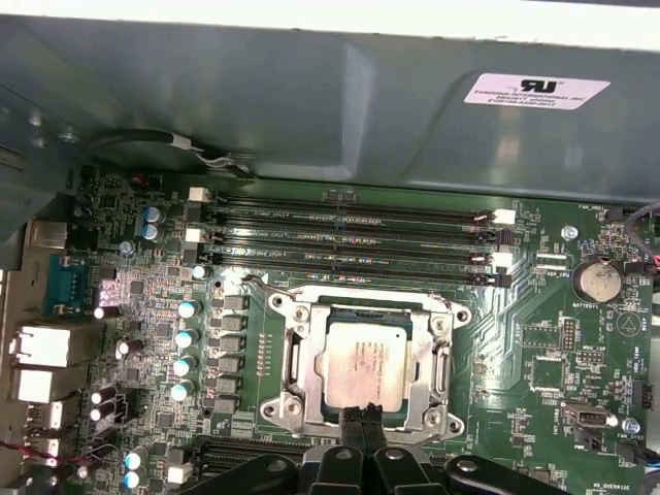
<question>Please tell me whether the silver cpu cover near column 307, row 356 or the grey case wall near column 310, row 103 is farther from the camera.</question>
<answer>The silver cpu cover.</answer>
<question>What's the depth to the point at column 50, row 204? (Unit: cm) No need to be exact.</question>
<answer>19 centimeters.</answer>
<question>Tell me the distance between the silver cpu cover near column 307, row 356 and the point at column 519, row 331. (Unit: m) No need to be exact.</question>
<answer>0.11 meters.</answer>
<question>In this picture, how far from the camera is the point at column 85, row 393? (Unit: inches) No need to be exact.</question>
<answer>8 inches.</answer>
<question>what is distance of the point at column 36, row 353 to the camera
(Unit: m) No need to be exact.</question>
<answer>0.18 meters.</answer>
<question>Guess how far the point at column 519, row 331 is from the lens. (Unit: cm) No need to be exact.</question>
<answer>21 centimeters.</answer>
